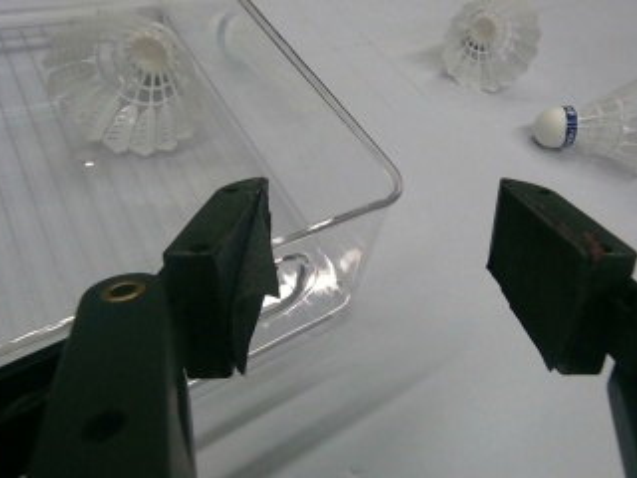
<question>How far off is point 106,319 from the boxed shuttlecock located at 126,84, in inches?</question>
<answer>~7.9 inches.</answer>
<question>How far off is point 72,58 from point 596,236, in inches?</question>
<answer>~8.7 inches.</answer>
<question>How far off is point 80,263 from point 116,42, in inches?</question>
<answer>~4.6 inches.</answer>
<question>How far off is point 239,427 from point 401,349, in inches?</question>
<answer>~2.7 inches.</answer>
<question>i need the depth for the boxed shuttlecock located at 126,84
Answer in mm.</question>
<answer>~236 millimeters.</answer>
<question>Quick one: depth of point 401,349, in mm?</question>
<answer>~179 millimeters.</answer>
